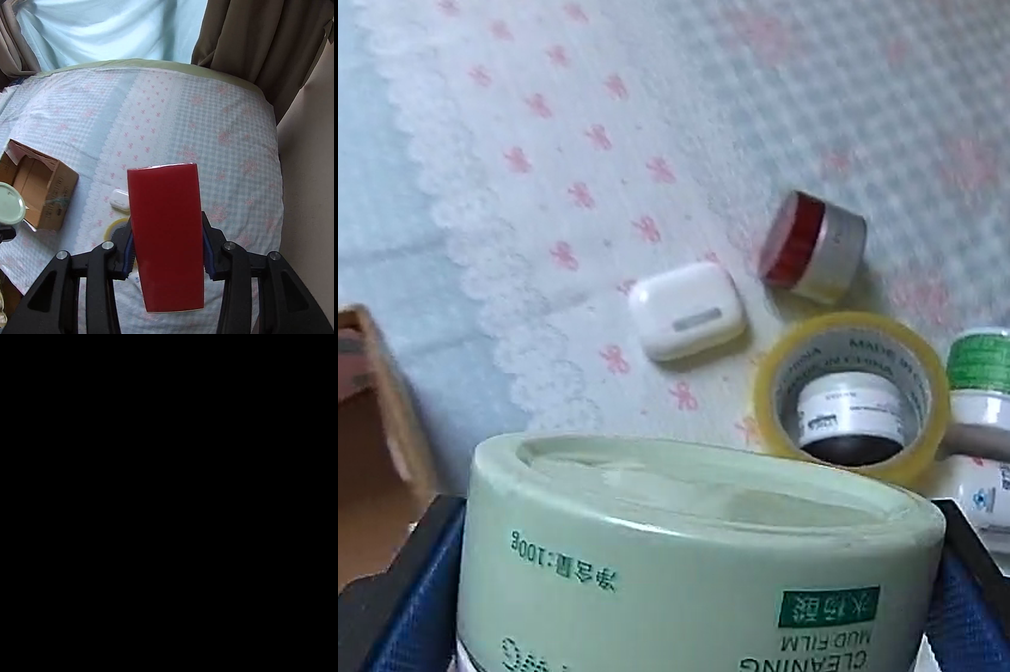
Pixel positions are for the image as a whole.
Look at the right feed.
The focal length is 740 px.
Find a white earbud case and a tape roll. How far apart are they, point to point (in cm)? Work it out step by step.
White earbud case: at (683, 313), depth ~ 37.9 cm
Tape roll: at (851, 396), depth ~ 35.8 cm
Gap across the image ~ 9.3 cm
Depth gap = 37.9 - 35.8 = 2.1 cm
Total distance = sqrt(gap across the image**2 + depth gap**2) = sqrt(9.3**2 + 2.1**2) = 9.5 cm
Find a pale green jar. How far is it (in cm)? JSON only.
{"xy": [683, 641], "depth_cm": 7.1}
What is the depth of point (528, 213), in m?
0.39
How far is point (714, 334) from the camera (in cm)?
38.2
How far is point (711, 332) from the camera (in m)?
0.38
